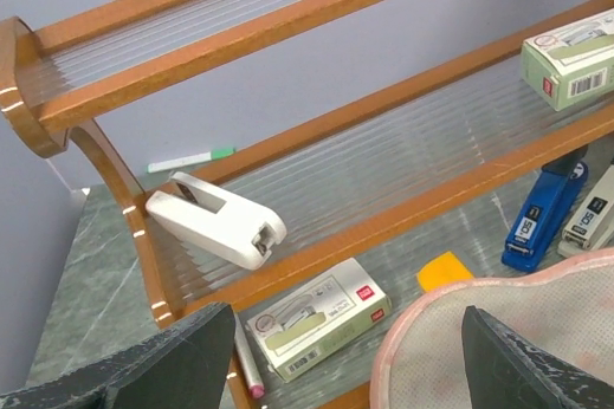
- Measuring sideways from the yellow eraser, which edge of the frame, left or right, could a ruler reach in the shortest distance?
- right
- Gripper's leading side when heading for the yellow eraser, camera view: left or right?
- right
